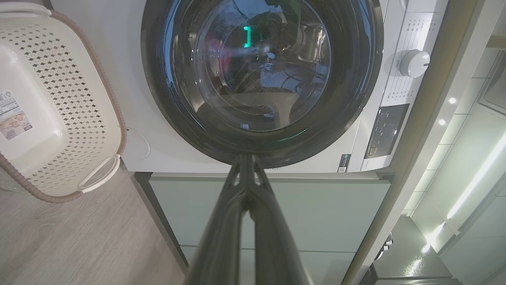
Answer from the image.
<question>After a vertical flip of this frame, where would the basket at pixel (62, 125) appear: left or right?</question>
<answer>left</answer>
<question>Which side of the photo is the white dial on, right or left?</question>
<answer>right</answer>
